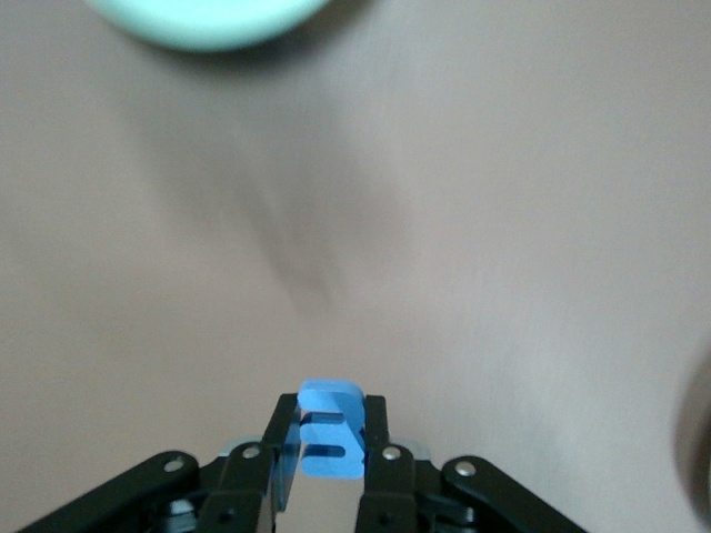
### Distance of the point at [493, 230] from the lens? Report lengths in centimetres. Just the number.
24.3

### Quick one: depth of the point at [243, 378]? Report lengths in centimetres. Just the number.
27.2

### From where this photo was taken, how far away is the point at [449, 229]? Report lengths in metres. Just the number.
0.245

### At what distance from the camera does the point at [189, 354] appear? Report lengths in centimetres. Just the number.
27.3

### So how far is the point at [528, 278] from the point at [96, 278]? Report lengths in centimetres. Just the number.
26.4

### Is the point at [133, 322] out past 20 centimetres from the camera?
yes

